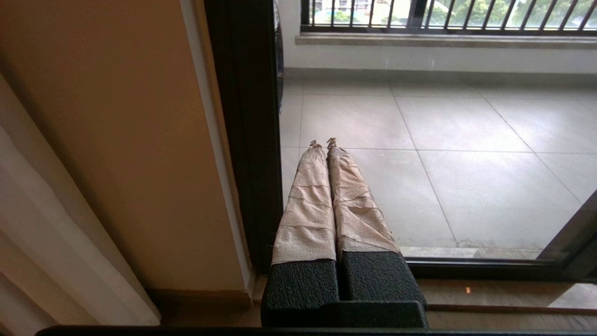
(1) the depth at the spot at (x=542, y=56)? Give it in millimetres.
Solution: Roughly 2043 mm from the viewpoint.
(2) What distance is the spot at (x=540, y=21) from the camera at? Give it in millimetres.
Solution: 2024 mm, roughly.
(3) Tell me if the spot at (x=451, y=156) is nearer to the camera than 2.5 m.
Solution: Yes.
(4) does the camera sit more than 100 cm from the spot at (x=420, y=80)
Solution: Yes.
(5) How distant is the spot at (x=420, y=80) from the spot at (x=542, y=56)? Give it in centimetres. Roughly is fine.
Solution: Around 85 cm, point to point.
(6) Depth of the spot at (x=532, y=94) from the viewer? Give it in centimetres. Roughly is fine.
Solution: Roughly 194 cm from the viewpoint.
